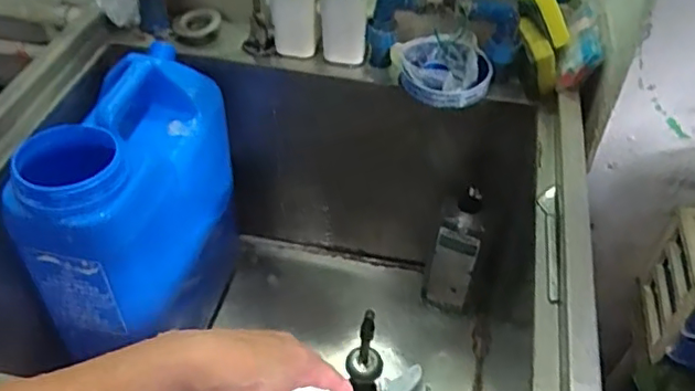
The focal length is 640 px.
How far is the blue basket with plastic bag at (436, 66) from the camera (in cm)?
86.6
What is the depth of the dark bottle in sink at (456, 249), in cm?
102.4
